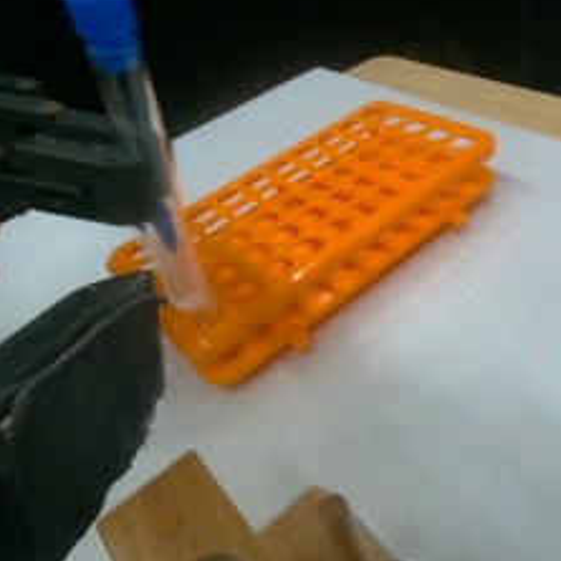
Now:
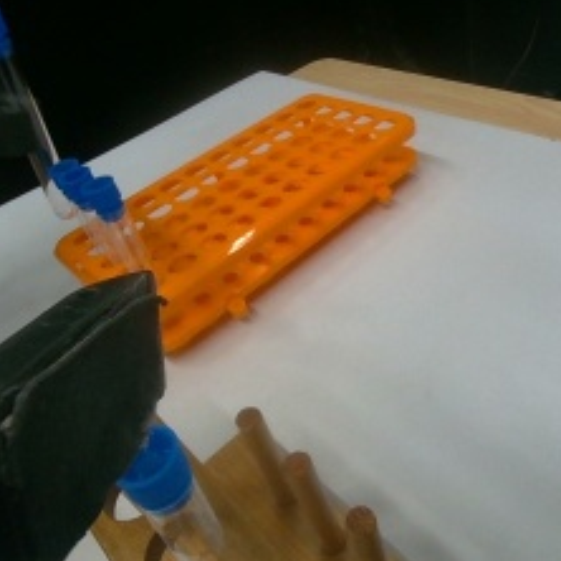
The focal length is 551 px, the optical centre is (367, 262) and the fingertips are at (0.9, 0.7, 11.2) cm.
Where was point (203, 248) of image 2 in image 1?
[266, 273]
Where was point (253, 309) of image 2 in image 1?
[316, 342]
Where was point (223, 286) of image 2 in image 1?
[285, 316]
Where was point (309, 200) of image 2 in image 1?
[382, 225]
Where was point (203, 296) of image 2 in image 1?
[264, 327]
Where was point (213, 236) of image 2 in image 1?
[277, 259]
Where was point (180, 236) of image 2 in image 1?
[240, 256]
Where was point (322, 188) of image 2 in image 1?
[396, 211]
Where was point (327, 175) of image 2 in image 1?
[401, 197]
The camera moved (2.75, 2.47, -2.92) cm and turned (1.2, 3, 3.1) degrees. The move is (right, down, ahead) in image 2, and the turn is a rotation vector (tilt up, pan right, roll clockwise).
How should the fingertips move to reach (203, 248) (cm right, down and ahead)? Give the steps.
Match in image 1: (266, 273)
Lens distortion: small
With the camera's turn undone = (266, 273) rotated by (-1.2, -3, -3.1) degrees = (237, 291)
Parallax in y = 291 - 248 = 43 px
Pixels from centre = 291 - 262 = 29 px
Depth = (focal length × move down - pixels from centre × move ahead) / parallax = (551 × 2.47 - 29 × (-2.92)) / 43 = (1360.97 - (-84.68)) / 43 = 1445.65 / 43 = 33.6 cm
Right of the camera = (x - centre x) × depth / focal length = (203 - 367) × 33.6 / 551 = -10.0 cm
Down from the camera = (y - centre y) × depth / focal length = (248 - 262) × 33.6 / 551 = -0.9 cm
From the fingertips = (right, down, depth) - fingertips = (-10.0, -0.9, 33.6) - (0.9, 0.7, 11.2) = (-10.9, -1.6, 22.4) cm
Between the fingers? no
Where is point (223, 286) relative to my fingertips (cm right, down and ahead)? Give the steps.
Match in image 1: (285, 316)
Lens distortion: small
With the camera's turn undone = (285, 316) rotated by (-1.2, -3, -3.1) degrees = (258, 333)
Parallax in y = 333 - 286 = 47 px
Pixels from centre = 333 - 262 = 71 px
Depth = (focal length × move down - pixels from centre × move ahead) / parallax = (551 × 2.47 - 71 × (-2.92)) / 47 = (1360.97 - (-207.32)) / 47 = 1568.29 / 47 = 33.4 cm
Right of the camera = (x - centre x) × depth / focal length = (223 - 367) × 33.4 / 551 = -8.7 cm
Down from the camera = (y - centre y) × depth / focal length = (286 - 262) × 33.4 / 551 = 1.5 cm
From the fingertips = (right, down, depth) - fingertips = (-8.7, 1.5, 33.4) - (0.9, 0.7, 11.2) = (-9.6, 0.8, 22.2) cm
Between the fingers? no
